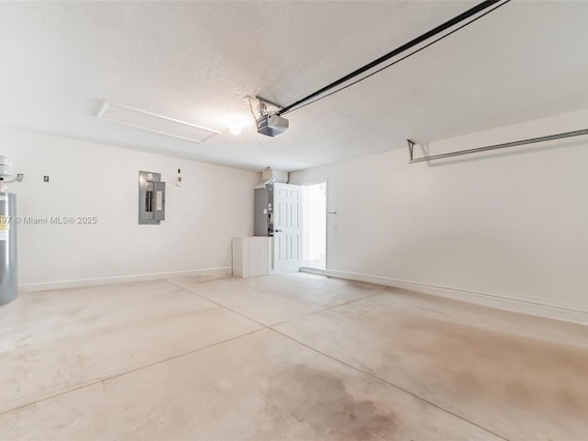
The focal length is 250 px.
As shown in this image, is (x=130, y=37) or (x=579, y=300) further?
(x=579, y=300)

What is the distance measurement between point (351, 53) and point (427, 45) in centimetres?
59

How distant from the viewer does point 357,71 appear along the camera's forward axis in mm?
2291

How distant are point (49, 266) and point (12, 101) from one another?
2.54m

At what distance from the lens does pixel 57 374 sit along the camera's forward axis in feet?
6.00

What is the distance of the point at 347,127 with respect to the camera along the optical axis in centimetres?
373

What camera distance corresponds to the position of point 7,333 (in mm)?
2480

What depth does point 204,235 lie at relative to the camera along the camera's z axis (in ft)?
19.3

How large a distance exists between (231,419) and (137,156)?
16.8 ft

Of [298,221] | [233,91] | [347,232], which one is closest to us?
[233,91]

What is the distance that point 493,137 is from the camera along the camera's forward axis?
3.68 metres

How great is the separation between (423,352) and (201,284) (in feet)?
13.0

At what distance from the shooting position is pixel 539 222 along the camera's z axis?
3.31 meters

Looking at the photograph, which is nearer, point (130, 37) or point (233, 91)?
point (130, 37)

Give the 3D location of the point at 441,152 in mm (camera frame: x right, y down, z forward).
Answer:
(2487, -1144, 4197)

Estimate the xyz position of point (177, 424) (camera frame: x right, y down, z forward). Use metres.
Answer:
(-0.64, 1.13, 1.38)

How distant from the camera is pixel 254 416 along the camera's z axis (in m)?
1.45

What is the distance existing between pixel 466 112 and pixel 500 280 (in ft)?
7.86

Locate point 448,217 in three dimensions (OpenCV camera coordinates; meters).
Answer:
(2.55, -0.04, 4.11)

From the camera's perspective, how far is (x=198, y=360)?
2.04 metres

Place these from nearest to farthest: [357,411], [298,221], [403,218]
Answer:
1. [357,411]
2. [403,218]
3. [298,221]

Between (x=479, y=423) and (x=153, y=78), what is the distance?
3.71 meters

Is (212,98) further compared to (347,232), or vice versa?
(347,232)
